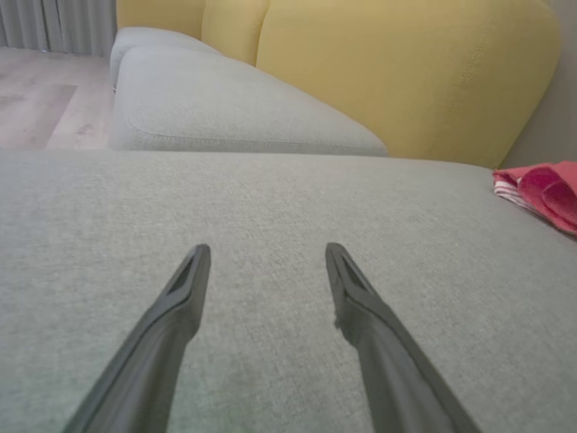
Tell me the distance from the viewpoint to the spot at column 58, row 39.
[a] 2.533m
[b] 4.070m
[a] 2.533m
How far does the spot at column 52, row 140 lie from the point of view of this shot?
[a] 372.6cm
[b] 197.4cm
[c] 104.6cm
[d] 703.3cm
[c] 104.6cm
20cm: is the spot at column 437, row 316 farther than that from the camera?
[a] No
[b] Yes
[a] No
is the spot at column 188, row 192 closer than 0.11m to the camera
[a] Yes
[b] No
[b] No
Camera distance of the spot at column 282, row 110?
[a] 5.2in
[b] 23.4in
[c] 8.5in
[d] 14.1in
[b] 23.4in
